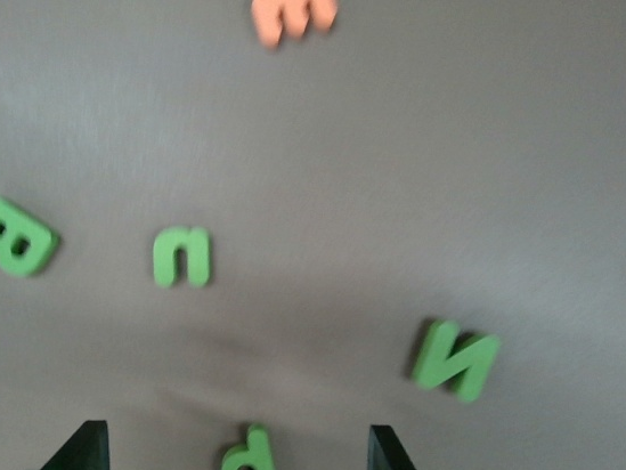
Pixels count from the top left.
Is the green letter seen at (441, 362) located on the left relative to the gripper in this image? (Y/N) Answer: N
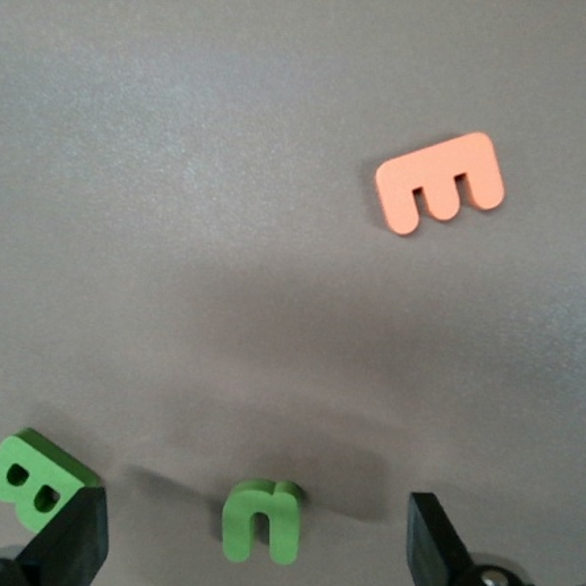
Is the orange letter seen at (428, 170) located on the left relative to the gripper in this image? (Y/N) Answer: N
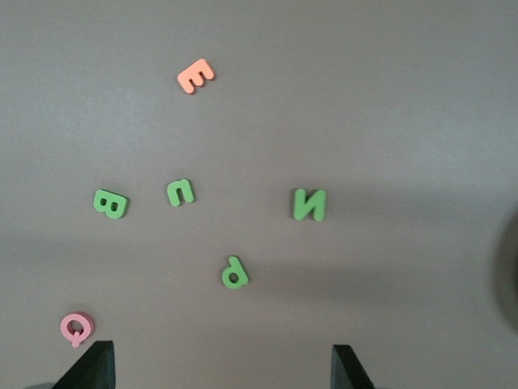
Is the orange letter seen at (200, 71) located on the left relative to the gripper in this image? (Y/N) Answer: Y
